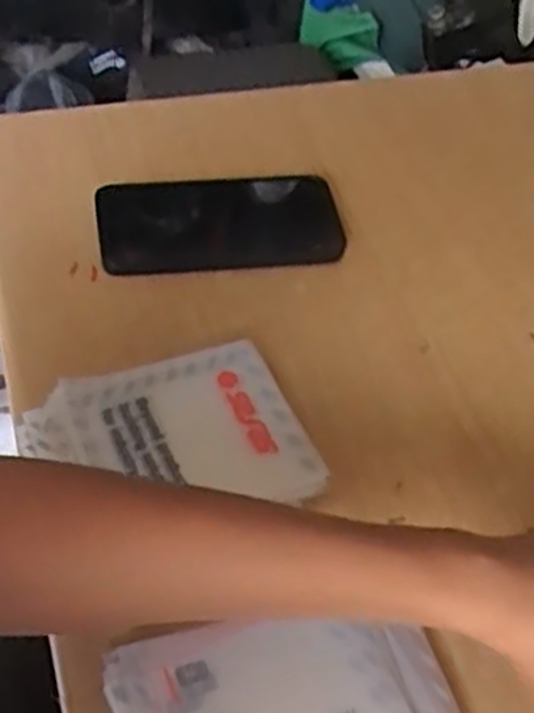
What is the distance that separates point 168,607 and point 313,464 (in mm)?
150

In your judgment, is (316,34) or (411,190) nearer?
(411,190)

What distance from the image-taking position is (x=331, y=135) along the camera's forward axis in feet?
2.162

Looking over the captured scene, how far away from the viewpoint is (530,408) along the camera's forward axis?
51.8cm

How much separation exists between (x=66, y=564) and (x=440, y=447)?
0.247m

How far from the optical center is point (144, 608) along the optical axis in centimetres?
32.2

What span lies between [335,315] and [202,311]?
81 mm

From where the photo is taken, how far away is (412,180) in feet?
2.107

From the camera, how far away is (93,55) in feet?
6.220

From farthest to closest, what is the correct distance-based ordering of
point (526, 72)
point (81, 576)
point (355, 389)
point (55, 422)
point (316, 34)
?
point (316, 34), point (526, 72), point (355, 389), point (55, 422), point (81, 576)

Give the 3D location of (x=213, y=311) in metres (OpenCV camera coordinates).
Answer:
(-0.033, -0.027, 0.544)

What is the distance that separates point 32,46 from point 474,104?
142.2 centimetres

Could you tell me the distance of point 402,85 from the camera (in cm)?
71.7

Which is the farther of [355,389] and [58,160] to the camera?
[58,160]

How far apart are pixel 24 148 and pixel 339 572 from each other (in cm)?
39.8

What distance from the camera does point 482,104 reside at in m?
0.718

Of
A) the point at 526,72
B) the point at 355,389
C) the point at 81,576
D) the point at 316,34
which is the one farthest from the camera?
the point at 316,34

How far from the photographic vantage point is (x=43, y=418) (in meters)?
0.454

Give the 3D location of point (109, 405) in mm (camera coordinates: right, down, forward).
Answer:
(-83, 26, 460)

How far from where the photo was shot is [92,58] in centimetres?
189.7

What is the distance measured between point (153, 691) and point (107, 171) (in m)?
0.349

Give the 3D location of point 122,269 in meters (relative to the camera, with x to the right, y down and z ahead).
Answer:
(-0.091, -0.053, 0.553)

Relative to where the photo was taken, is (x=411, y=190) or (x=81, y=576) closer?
(x=81, y=576)
